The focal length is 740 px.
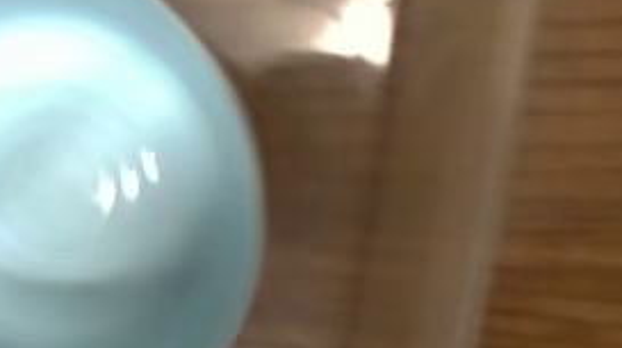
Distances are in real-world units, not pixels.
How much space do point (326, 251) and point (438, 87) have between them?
0.06m

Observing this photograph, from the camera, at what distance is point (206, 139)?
203mm

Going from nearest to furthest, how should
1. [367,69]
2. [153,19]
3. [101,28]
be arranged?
[153,19]
[101,28]
[367,69]

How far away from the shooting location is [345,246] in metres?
0.23

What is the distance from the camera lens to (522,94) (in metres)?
0.22

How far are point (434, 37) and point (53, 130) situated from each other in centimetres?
11.3

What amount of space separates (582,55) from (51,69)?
0.15 metres

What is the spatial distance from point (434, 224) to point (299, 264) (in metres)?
0.04

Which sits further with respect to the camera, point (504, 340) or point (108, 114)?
point (504, 340)

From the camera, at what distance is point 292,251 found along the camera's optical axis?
0.747 feet

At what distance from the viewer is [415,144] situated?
0.23m

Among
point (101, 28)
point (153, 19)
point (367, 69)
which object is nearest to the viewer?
point (153, 19)

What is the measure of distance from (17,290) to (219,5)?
0.331 ft

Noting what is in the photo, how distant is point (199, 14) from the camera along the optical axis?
221 millimetres

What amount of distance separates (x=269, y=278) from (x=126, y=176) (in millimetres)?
54

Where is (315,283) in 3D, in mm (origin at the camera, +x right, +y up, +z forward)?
(1, -34, 229)

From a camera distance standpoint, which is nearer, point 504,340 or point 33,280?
point 33,280

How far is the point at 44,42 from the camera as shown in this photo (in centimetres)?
20.3

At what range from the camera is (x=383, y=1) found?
0.725ft

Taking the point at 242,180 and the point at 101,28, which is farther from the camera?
the point at 101,28

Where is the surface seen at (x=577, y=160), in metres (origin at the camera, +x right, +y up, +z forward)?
(0.081, 0.004, 0.225)

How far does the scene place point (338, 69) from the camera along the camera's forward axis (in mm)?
223

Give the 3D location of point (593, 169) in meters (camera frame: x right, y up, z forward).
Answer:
(0.086, 0.001, 0.226)
